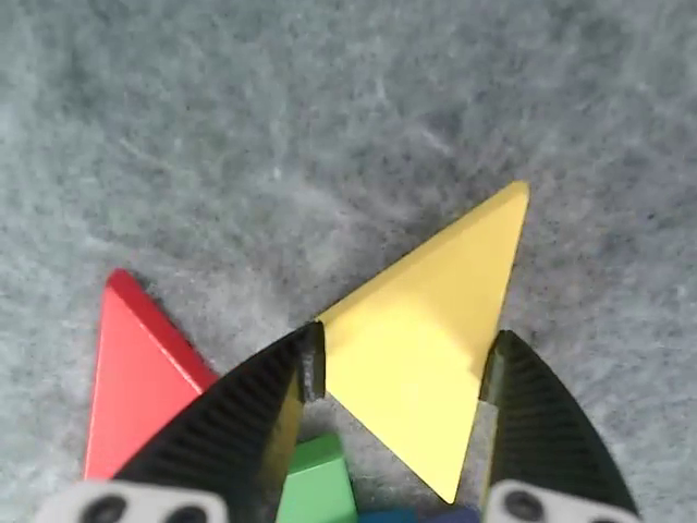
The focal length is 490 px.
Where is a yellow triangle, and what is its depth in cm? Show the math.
Pixel: (410, 338)
Edges: (336, 304), (490, 343)
Apparent span = sqrt((490 - 336)^2 + (343 - 304)^2) = 159 px
Actual span: about 3.8 cm
Distance from the camera = focal length * actual span / apparent span = 490 * 3.8 / 159 = 11.7 cm
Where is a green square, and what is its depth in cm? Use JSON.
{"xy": [318, 495], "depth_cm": 15.1}
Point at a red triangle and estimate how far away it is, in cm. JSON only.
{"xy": [150, 373], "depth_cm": 13.0}
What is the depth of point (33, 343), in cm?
13.6
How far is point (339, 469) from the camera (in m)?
0.147
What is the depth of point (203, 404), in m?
0.093
